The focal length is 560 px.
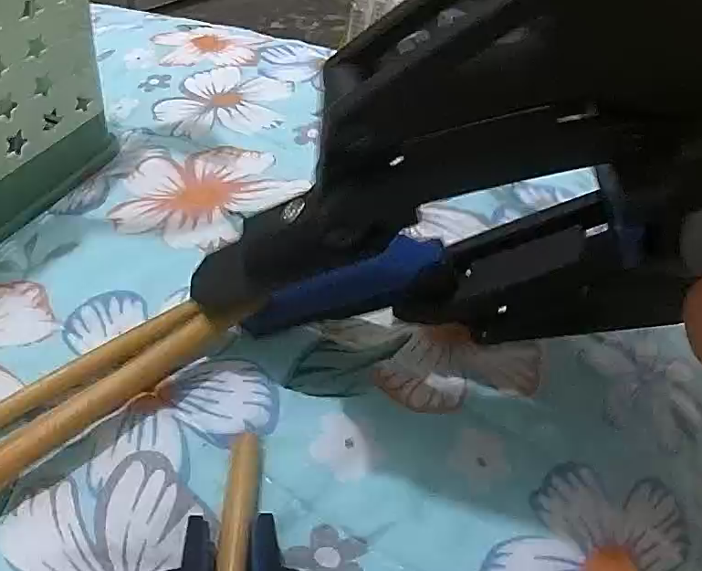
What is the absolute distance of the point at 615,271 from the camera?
4.44 inches

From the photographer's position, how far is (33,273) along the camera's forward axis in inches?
6.24

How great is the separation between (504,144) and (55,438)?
111 millimetres

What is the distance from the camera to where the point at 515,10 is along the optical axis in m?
0.08

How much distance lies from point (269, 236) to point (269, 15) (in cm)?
193.9

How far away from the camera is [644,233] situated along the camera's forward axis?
9.4 centimetres

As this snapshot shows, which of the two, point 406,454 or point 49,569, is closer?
point 49,569

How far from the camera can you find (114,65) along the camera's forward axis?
0.27 m

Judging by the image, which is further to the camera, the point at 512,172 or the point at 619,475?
the point at 619,475

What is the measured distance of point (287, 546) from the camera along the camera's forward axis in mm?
110

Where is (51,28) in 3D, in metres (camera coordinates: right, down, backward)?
(-0.107, -0.106, -0.180)

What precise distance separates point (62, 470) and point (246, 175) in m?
0.13

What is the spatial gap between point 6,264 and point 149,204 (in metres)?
0.06

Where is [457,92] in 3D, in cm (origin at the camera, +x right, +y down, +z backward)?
(1.9, -3.2, -8.9)

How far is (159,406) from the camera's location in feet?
0.42

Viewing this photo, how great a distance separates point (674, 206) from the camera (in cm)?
8.3

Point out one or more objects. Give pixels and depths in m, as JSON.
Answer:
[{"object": "single chopstick", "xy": [235, 510], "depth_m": 0.109}, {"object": "tabletop", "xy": [455, 471], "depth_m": 0.128}]

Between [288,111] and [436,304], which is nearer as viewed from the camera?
[436,304]
